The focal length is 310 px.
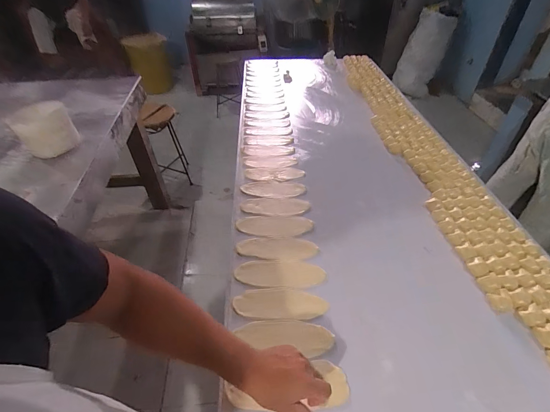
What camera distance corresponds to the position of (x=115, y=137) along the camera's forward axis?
125.0cm

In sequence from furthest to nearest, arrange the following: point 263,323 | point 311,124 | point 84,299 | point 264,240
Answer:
point 311,124 → point 264,240 → point 263,323 → point 84,299

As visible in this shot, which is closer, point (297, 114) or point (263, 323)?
point (263, 323)

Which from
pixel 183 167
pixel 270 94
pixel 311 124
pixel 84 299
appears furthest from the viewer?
pixel 183 167

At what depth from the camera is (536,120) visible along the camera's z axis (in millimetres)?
1309

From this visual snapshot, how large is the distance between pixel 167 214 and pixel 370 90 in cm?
142.4

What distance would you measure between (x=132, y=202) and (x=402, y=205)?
176.1 cm

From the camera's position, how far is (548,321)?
0.611m

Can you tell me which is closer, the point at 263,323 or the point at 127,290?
the point at 127,290

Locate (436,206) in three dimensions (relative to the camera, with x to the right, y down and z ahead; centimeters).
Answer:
(46.2, 0.1, 87.4)

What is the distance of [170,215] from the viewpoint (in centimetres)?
200.5

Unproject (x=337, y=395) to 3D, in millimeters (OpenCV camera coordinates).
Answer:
(108, 324, 523)

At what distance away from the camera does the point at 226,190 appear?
2.251 metres

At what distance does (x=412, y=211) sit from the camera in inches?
34.76

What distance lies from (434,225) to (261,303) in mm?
519

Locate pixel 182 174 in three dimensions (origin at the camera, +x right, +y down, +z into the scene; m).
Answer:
(-0.717, -0.241, 2.368)

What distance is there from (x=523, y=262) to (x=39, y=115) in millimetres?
1533

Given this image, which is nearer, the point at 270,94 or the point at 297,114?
the point at 297,114

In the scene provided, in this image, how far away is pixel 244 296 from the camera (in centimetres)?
65.9

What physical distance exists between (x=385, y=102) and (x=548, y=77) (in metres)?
1.038

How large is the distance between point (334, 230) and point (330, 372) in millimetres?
396

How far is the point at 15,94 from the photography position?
4.891ft

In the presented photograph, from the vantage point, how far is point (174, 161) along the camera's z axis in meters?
2.319
